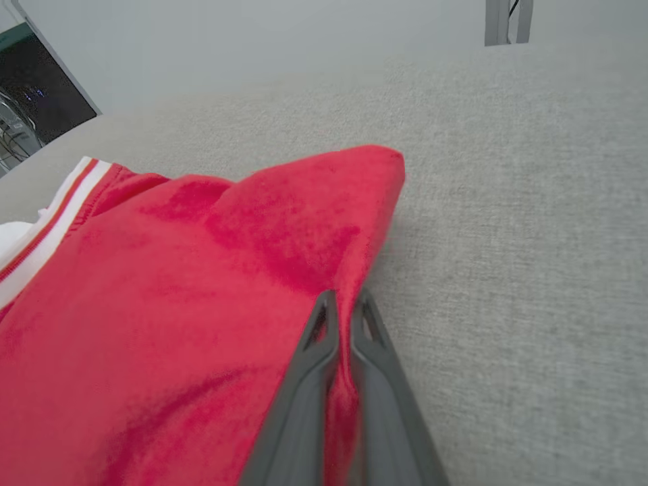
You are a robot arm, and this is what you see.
How much distance separates the camera from the red garment at column 192, row 284?
Answer:
13.9cm
Which one is less deep in the scene, the surface at column 622, row 194 or the surface at column 489, row 436?
Answer:
the surface at column 489, row 436
Compute the depth of the surface at column 6, row 368 in camera coordinates.
Answer:
13.8cm
The surface at column 244, row 69: how much farther than the surface at column 177, row 335?
Answer:
57.7cm
What depth would a depth sensor at the camera report for the surface at column 641, row 320?
Answer:
9.5cm
